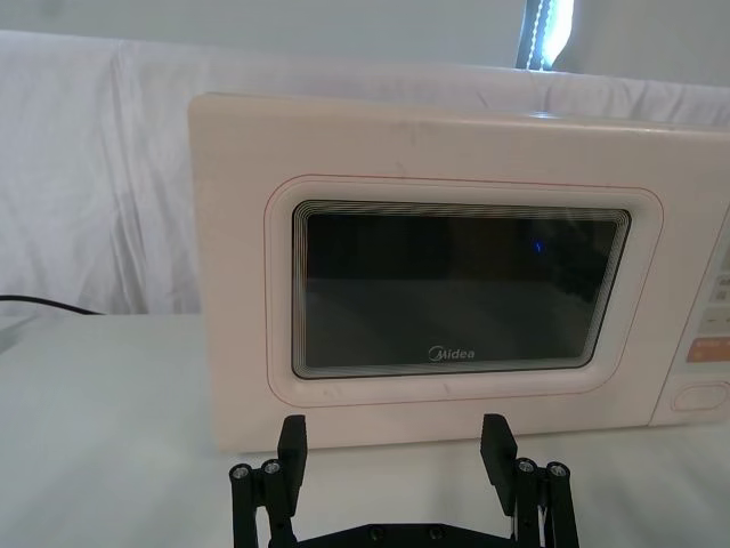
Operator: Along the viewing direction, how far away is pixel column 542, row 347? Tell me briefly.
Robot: Its depth is about 0.337 m.
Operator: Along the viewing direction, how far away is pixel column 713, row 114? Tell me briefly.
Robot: Its depth is about 0.641 m.
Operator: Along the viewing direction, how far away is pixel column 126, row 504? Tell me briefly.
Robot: Its depth is about 0.295 m.
